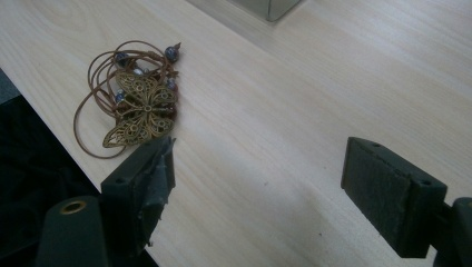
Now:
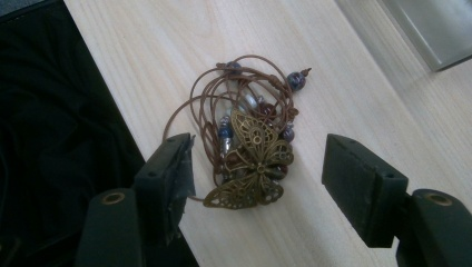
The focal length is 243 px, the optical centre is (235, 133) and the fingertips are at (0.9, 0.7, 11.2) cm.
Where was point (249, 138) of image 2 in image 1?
[132, 88]
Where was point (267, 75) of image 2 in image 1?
[145, 51]
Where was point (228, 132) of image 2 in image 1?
[122, 95]
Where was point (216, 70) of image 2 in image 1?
[103, 55]
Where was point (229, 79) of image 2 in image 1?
[117, 62]
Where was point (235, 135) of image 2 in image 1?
[124, 91]
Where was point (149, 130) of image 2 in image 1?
[63, 119]
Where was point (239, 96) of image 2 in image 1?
[128, 71]
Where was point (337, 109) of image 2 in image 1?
[210, 64]
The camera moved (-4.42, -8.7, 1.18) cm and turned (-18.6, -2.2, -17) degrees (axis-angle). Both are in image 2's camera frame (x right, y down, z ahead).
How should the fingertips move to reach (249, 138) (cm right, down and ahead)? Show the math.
Match in image 1: (132, 88)
Lens distortion: small
Corrected for the turn = (132, 88) rotated by (18.6, 2.2, 17) degrees = (161, -32)
Shift in y = -32 − 138 = -170 px
Pixels from centre = -32 − 133 = -165 px
Depth = (focal length × move down − pixels from centre × move ahead) ÷ shift = (243 × (-8.7) − (-165) × 1.18) ÷ (-170) = (-2114.1 − (-194.7)) ÷ (-170) = -1919.4 ÷ (-170) = 11.3 cm
Right of the camera = (x − centre x) × depth ÷ focal length = (249 − 235) × 11.3 ÷ 243 = 0.7 cm
Down from the camera = (y − centre y) × depth ÷ focal length = (138 − 133) × 11.3 ÷ 243 = 0.2 cm
Offset = (right, down, depth) − fingertips = (0.7, 0.2, 11.3) − (0.9, 0.7, 11.2) = (-0.2, -0.5, 0.1) cm
Would closing now pinch that exact spot? yes
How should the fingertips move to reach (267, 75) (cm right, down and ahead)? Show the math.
Match in image 1: (145, 51)
Lens distortion: small
Corrected for the turn = (145, 51) rotated by (18.6, 2.2, 17) degrees = (184, -77)
Shift in y = -77 − 75 = -152 px
Pixels from centre = -77 − 133 = -210 px
Depth = (focal length × move down − pixels from centre × move ahead) ÷ shift = (243 × (-8.7) − (-210) × 1.18) ÷ (-152) = (-2114.1 − (-247.8)) ÷ (-152) = -1866.3 ÷ (-152) = 12.3 cm
Right of the camera = (x − centre x) × depth ÷ focal length = (267 − 235) × 12.3 ÷ 243 = 1.6 cm
Down from the camera = (y − centre y) × depth ÷ focal length = (75 − 133) × 12.3 ÷ 243 = -2.9 cm
Offset = (right, down, depth) − fingertips = (1.6, -2.9, 12.3) − (0.9, 0.7, 11.2) = (0.7, -3.6, 1.1) cm
Would closing now pinch that exact spot? no
